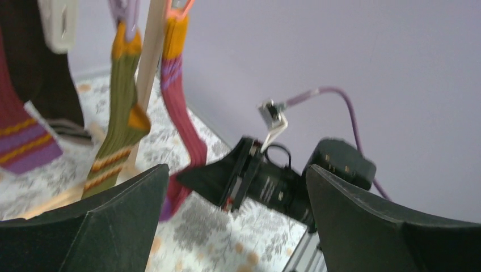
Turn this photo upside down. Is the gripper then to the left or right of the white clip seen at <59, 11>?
left
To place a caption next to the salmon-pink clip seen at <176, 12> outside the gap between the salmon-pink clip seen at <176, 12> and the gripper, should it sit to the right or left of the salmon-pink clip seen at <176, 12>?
left
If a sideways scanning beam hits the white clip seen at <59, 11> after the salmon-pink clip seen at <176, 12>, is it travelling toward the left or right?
left
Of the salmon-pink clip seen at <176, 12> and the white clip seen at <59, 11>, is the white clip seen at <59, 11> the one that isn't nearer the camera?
no
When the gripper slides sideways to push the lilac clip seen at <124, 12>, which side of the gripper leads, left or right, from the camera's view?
left
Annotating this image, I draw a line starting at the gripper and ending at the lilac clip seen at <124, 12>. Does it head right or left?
left
